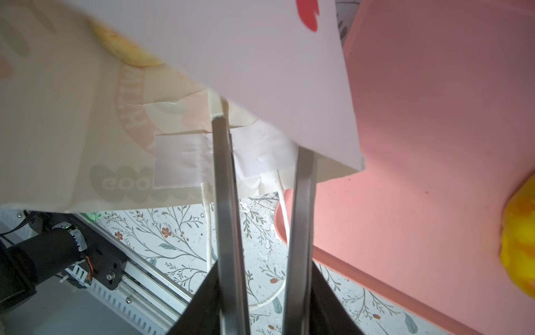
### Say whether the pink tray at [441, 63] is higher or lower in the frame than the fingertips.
higher

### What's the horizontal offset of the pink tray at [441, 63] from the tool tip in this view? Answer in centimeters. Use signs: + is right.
15.6

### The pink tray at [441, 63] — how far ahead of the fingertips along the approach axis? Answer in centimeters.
12.0

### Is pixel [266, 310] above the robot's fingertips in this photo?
no

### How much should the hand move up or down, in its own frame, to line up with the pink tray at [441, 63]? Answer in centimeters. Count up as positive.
8.7

